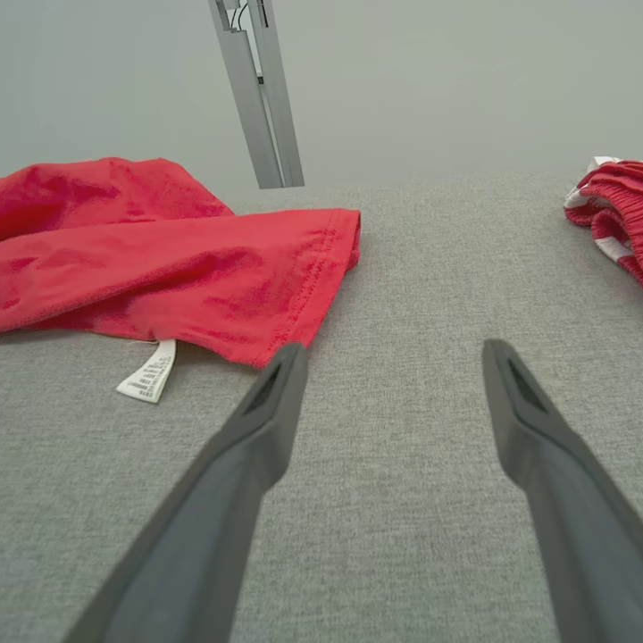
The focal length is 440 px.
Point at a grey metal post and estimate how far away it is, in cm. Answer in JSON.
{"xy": [249, 89], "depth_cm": 62.0}
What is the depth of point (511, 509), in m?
0.15
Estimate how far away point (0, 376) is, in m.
0.22
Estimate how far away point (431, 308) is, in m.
0.24
